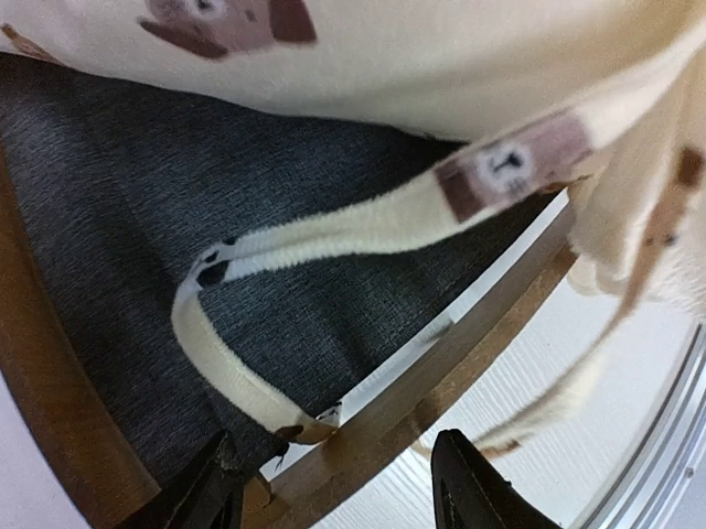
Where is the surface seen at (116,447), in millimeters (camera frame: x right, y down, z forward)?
(-79, 66, 103)

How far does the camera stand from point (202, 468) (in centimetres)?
7.0

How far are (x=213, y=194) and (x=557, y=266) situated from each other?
148mm

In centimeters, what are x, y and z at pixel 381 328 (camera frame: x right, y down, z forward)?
(1.6, 2.9, 15.0)

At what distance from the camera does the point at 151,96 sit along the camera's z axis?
0.164 meters

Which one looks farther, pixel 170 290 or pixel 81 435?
pixel 170 290

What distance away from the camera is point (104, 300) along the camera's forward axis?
123mm

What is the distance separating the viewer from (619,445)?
22.1 centimetres

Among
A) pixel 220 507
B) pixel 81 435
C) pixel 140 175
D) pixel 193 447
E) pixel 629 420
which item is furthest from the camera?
pixel 629 420

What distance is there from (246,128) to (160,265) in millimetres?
77

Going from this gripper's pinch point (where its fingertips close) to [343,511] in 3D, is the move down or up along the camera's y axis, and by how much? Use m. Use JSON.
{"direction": "down", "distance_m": 0.095}

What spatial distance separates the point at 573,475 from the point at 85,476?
0.295 metres

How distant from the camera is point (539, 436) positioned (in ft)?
0.706

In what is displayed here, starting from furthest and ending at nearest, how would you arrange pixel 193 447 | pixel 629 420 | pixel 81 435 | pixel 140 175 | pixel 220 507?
pixel 629 420, pixel 140 175, pixel 193 447, pixel 81 435, pixel 220 507

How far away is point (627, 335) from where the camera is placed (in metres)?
0.251

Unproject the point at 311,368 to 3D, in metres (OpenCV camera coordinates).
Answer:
(-0.012, 0.043, 0.141)

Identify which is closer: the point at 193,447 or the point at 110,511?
the point at 110,511

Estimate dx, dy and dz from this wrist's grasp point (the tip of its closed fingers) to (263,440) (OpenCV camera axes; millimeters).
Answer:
(-29, 14, 32)

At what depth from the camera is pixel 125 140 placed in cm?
15.2

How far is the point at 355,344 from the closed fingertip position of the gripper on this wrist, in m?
0.057

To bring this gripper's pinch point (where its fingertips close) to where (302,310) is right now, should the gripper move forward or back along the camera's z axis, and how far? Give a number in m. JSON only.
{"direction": "forward", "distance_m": 0.055}

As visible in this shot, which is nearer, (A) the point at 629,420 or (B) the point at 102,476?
(B) the point at 102,476

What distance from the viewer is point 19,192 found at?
0.127m

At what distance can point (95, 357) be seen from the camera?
116 mm

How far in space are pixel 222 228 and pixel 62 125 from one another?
4.14 inches

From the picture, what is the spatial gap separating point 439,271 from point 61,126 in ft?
0.647

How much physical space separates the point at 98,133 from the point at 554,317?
308mm
